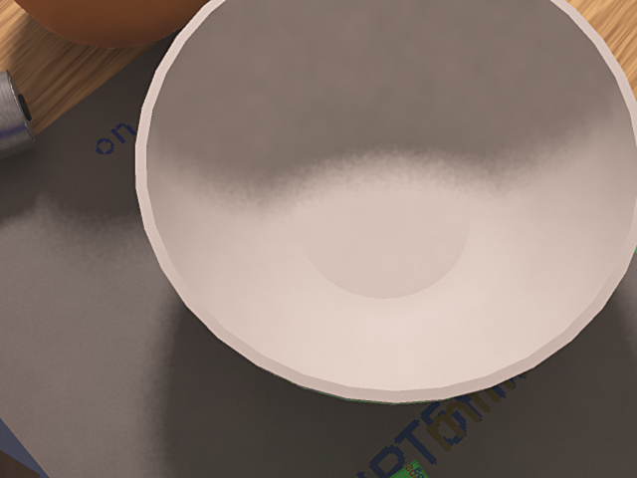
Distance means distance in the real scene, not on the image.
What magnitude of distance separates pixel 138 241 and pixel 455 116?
0.109m

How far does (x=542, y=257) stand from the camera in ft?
1.047

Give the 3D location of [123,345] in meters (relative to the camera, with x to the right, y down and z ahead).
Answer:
(-0.059, 0.032, 0.326)

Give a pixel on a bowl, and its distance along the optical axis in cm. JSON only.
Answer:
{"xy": [390, 187], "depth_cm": 34.0}

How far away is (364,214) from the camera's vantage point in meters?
0.337

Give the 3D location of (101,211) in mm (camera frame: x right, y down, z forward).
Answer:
(-69, -9, 342)

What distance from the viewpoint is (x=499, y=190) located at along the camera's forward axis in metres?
0.338

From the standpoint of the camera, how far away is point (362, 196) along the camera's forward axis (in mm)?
339

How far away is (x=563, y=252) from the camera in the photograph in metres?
0.314

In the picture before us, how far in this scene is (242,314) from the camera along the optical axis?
12.01 inches

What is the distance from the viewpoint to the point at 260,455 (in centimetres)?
31.4

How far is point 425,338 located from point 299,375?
0.196ft

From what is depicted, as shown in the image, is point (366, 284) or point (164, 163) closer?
point (164, 163)

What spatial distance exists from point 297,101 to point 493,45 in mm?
64

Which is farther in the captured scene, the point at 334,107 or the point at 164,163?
the point at 334,107

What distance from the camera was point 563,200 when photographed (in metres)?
0.322

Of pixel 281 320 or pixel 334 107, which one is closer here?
pixel 281 320
